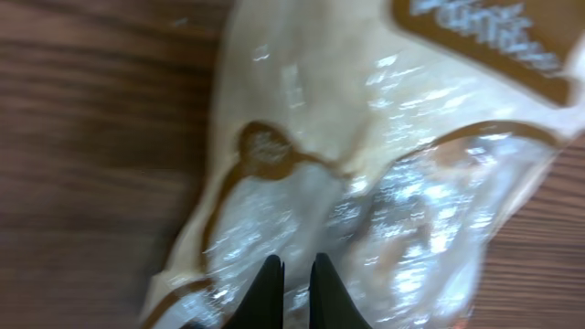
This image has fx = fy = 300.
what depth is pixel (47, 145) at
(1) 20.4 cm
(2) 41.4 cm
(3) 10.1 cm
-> 3
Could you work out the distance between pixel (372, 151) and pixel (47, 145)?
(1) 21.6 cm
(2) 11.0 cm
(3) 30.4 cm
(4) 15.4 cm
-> 2
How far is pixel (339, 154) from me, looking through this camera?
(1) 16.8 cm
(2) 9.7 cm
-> 2
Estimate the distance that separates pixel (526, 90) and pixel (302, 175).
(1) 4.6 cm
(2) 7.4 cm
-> 2
